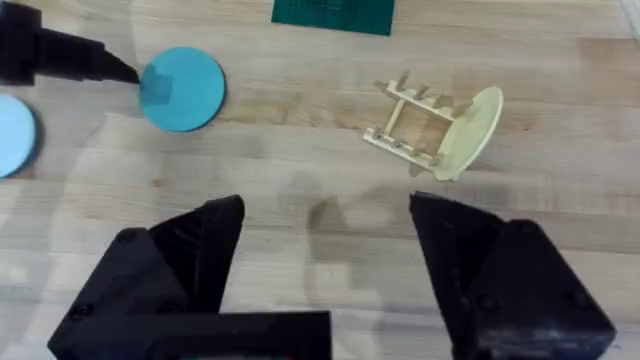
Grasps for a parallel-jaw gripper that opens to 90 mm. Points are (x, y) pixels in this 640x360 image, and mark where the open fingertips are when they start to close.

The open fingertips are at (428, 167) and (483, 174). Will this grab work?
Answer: No

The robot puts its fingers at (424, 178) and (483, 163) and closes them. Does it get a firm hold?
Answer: No

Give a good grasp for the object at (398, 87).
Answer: [[459, 97], [508, 111]]

